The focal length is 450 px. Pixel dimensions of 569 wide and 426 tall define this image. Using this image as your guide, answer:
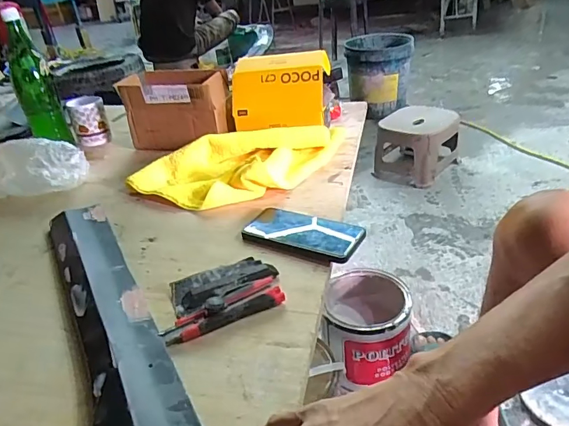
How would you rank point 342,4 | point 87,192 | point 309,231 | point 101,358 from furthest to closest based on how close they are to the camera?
point 342,4 → point 87,192 → point 309,231 → point 101,358

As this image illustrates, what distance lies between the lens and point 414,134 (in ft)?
4.652

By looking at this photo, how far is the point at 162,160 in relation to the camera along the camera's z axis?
2.709 ft

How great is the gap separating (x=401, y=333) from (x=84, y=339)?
1.626 feet

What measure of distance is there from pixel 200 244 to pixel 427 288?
65.9cm

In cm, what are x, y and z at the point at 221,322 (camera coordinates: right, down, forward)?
(-7.0, 12.1, 49.7)

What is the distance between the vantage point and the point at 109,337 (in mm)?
470

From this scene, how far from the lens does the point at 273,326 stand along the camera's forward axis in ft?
1.638

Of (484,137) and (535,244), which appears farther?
(484,137)

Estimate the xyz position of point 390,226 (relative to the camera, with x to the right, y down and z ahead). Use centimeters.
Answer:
(31.4, 3.9, 134.1)

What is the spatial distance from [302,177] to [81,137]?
1.867 feet

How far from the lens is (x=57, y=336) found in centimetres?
50.9

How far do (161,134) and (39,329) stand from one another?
0.530 meters

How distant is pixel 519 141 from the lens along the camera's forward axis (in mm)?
1720

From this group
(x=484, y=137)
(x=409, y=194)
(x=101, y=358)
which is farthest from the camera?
(x=484, y=137)

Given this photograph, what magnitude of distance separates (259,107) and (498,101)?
5.123 ft

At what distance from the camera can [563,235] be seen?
0.456m

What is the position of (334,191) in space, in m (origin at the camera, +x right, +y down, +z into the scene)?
(0.083, -0.037, 0.752)

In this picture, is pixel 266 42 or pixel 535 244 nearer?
pixel 535 244

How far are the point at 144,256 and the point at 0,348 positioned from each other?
201 mm

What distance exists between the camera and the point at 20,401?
440 mm

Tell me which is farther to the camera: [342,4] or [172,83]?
[342,4]

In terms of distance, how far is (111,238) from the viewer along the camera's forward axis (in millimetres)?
671
